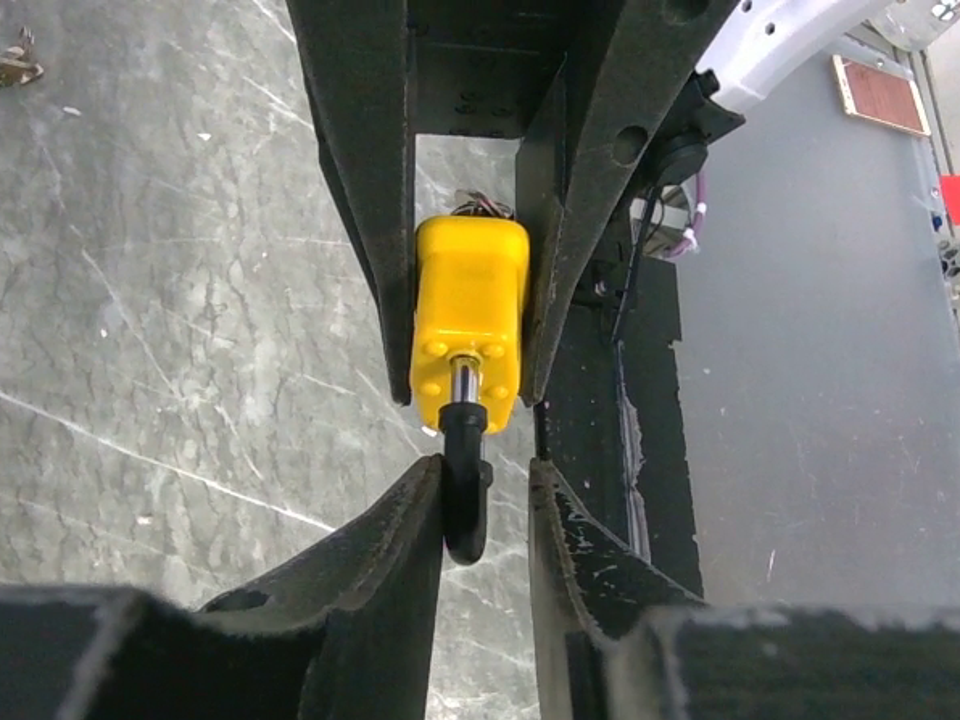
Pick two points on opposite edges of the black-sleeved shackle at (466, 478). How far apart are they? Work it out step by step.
Actual size: about 4.5 cm
Edges: (464, 356), (468, 564)
Size in the image = sqrt((468 - 464)^2 + (564 - 356)^2) = 208 px
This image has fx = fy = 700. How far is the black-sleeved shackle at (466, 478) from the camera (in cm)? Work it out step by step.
Distance = focal length * actual size / size in the image = 700 * 4.5 / 208 = 15.1 cm
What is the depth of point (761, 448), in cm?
54.6
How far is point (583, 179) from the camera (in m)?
0.15
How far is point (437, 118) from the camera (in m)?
0.19
